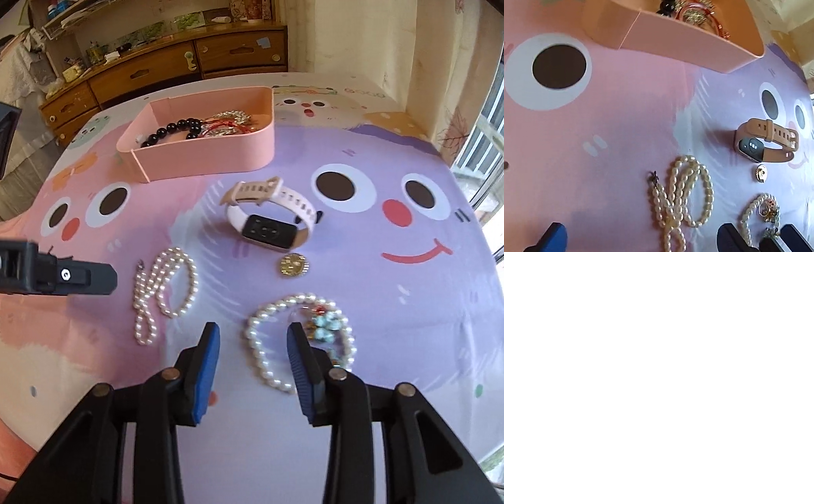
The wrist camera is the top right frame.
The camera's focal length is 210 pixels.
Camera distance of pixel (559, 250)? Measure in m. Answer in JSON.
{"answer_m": 0.081}
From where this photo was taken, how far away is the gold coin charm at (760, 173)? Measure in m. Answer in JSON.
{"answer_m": 0.201}
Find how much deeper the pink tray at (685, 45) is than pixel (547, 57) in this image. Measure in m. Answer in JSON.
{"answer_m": 0.021}
